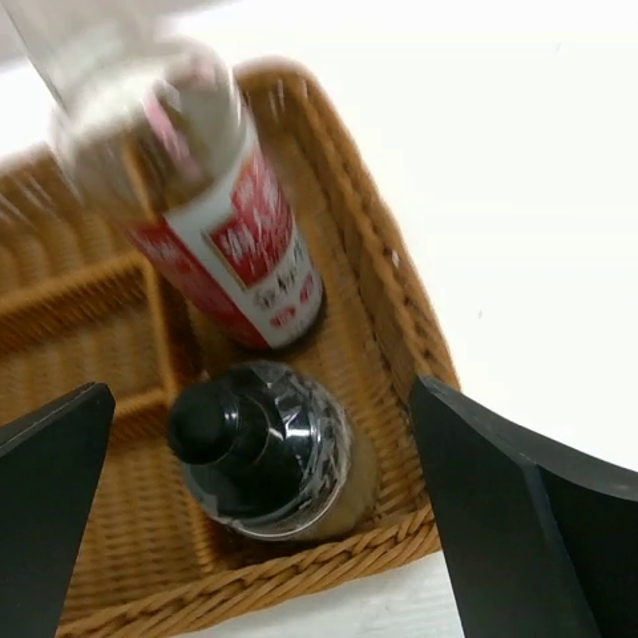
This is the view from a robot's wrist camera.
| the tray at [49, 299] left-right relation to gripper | Left. |
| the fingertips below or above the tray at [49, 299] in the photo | Below. |
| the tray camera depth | 305 millimeters. |
